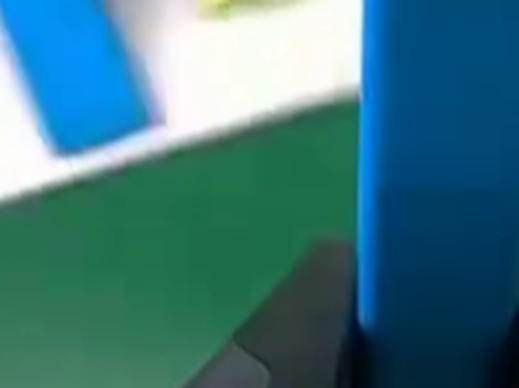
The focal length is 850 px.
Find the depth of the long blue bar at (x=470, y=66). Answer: The distance between the lens and the long blue bar at (x=470, y=66) is 5.9 cm.
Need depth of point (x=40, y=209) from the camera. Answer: In this image, the depth of point (x=40, y=209) is roughly 22.7 cm.
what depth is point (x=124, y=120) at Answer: From the viewpoint of this photo, point (x=124, y=120) is 20.8 cm away.
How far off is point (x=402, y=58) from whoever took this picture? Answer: Along the camera's viewing axis, point (x=402, y=58) is 5.9 cm out.
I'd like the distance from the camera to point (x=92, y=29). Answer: Point (x=92, y=29) appears at a camera distance of 20.8 cm.
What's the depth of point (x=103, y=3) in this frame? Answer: The camera's distance to point (x=103, y=3) comes out to 21.2 cm.
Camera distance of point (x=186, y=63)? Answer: The range from the camera to point (x=186, y=63) is 22.0 cm.
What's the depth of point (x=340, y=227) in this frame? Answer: Point (x=340, y=227) has a depth from the camera of 21.8 cm.
